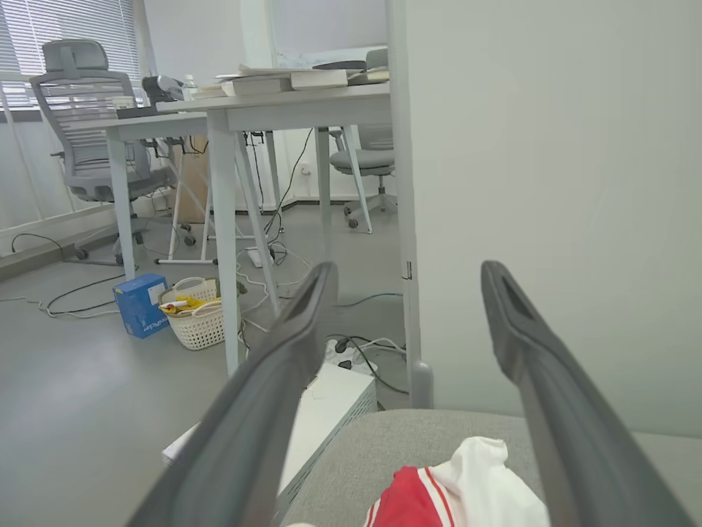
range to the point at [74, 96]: 1923 millimeters.
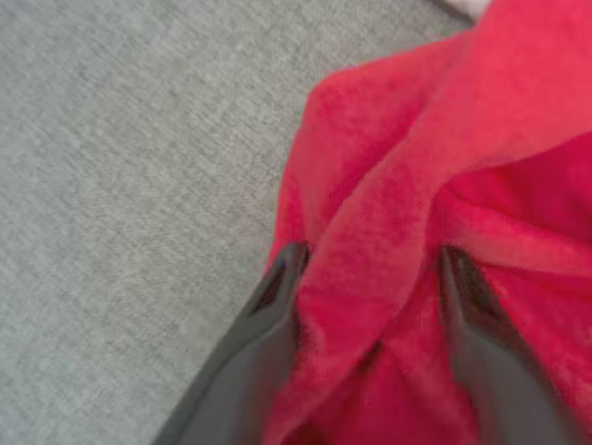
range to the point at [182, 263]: 110 millimeters.
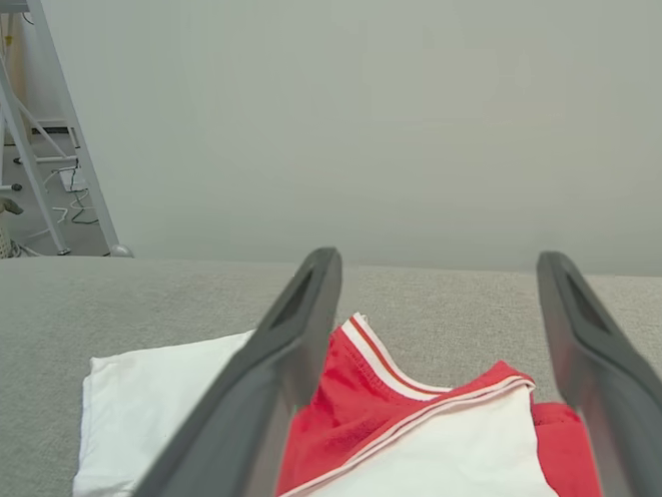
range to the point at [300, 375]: 89 millimeters.
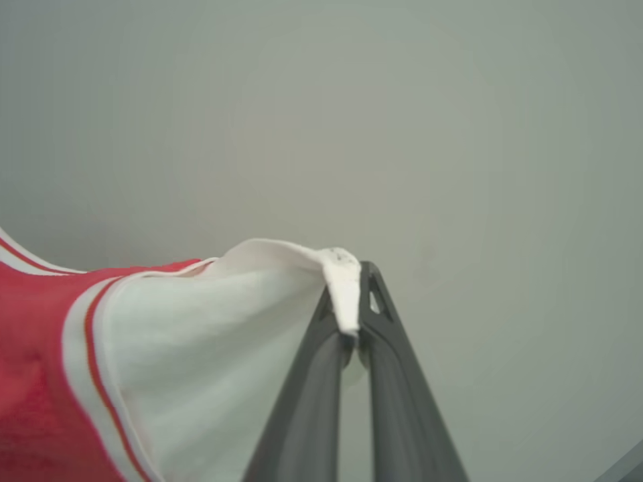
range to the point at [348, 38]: 290 millimeters.
